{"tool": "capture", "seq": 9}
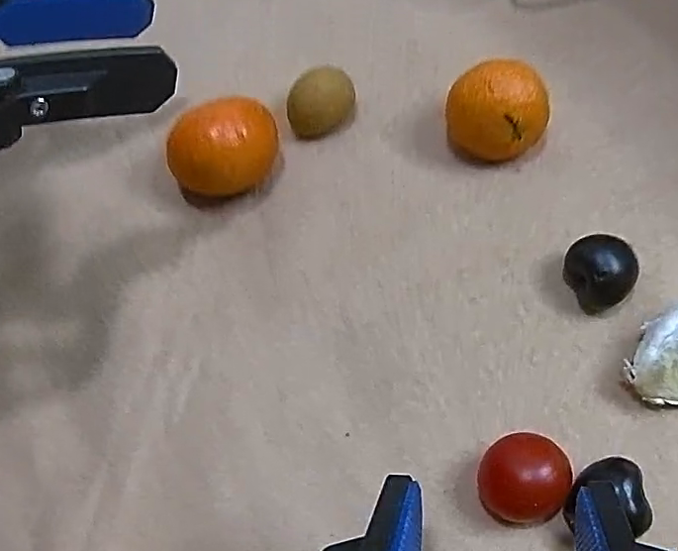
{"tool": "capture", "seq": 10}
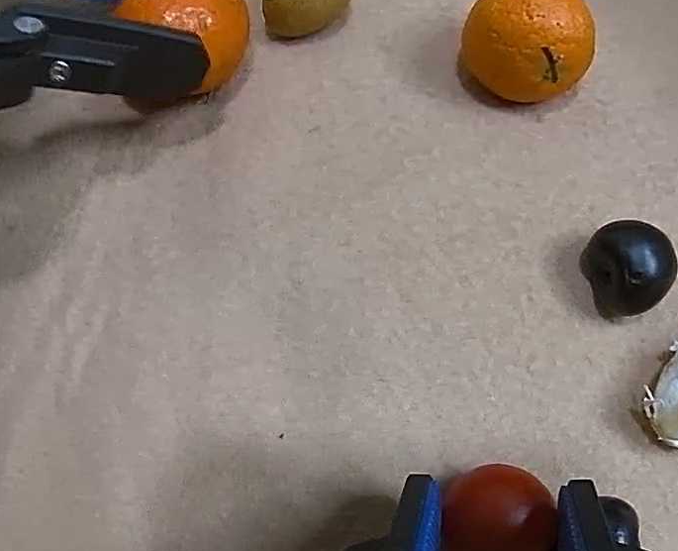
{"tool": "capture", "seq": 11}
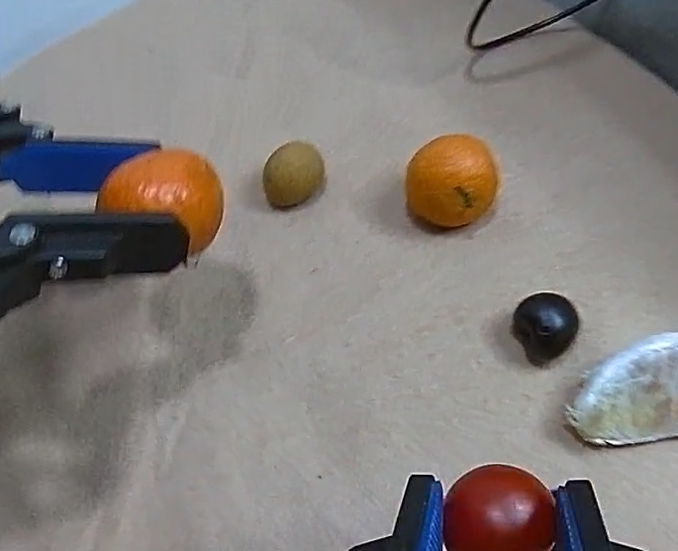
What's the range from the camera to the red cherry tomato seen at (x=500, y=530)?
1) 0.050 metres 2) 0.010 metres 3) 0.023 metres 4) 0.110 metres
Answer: 4)
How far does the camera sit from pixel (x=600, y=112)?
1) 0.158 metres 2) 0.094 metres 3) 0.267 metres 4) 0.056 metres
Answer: 3)
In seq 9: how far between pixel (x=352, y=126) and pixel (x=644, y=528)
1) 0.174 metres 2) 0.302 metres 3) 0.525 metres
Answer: 1)
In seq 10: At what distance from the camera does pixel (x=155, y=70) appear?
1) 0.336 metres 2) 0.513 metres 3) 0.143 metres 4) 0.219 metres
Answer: 3)
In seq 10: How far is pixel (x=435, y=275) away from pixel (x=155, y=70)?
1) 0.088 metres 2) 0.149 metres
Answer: 1)
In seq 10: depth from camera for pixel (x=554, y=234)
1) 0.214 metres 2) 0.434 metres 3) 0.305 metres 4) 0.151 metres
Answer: 4)
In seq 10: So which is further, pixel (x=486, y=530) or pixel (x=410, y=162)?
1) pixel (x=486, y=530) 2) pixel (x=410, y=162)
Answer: 2)
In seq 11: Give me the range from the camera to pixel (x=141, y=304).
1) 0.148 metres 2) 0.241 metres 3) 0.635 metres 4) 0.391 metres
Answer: 2)
